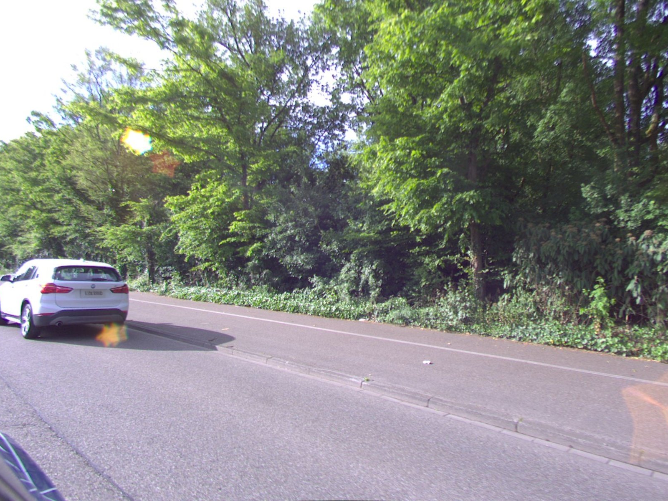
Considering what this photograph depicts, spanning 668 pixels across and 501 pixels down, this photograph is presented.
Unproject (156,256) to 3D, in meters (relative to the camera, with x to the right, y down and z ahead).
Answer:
(-9.07, 0.30, 21.60)

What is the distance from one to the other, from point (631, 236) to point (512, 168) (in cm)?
351

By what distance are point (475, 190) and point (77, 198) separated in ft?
85.4

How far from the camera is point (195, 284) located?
59.1 ft

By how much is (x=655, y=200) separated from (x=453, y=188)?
3.93 m

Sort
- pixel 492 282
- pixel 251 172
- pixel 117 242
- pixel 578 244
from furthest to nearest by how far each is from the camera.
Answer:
pixel 117 242, pixel 251 172, pixel 492 282, pixel 578 244

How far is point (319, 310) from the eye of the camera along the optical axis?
11.8 metres

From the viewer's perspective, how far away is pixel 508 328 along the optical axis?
28.8 feet

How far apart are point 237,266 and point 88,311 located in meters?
10.9

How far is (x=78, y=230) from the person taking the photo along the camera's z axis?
27.2 metres

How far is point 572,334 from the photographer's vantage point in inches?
301

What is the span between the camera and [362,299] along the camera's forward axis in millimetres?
13086

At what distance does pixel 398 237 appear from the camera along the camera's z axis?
11991 mm

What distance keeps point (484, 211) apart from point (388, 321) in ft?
12.2

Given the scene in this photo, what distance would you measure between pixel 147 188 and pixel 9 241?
836 inches

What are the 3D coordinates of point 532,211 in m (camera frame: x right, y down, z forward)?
(5.03, -0.96, 10.40)

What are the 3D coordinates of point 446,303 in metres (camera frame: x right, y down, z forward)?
(3.10, 1.44, 11.44)

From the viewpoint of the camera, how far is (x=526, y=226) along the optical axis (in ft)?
32.9

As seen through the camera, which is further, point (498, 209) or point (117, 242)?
point (117, 242)

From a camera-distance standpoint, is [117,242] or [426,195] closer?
[426,195]

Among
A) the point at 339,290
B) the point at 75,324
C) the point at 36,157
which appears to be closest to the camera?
the point at 75,324

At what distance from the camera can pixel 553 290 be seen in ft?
29.2

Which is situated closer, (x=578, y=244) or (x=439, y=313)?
(x=578, y=244)
